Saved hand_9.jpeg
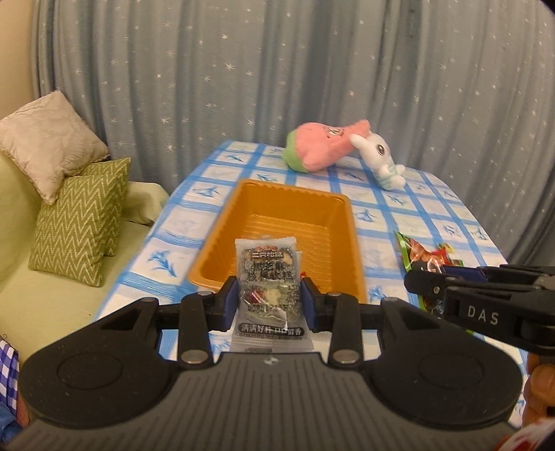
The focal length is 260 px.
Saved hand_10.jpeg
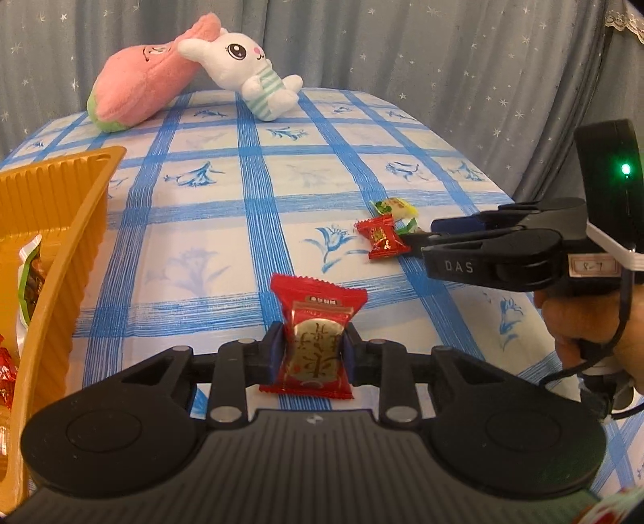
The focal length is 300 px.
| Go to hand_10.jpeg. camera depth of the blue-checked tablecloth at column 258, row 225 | 0.25 metres |
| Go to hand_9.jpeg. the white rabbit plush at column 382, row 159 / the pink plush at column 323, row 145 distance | 0.16 metres |
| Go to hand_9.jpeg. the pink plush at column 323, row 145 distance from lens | 0.64 metres |
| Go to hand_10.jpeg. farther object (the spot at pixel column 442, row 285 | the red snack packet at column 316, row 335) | the spot at pixel column 442, row 285 |
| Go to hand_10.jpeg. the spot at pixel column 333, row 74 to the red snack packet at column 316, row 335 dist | 0.70 metres |
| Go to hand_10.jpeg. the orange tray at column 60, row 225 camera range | 0.21 metres |
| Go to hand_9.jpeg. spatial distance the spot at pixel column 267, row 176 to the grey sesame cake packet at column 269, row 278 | 0.54 metres |
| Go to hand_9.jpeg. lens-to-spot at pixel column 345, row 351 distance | 0.06 metres |
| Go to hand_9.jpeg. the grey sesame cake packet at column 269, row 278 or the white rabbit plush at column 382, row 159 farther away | the white rabbit plush |
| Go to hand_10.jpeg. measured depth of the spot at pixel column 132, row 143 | 0.34 metres |
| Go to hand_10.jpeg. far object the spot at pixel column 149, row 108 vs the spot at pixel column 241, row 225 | the spot at pixel column 149, row 108 |
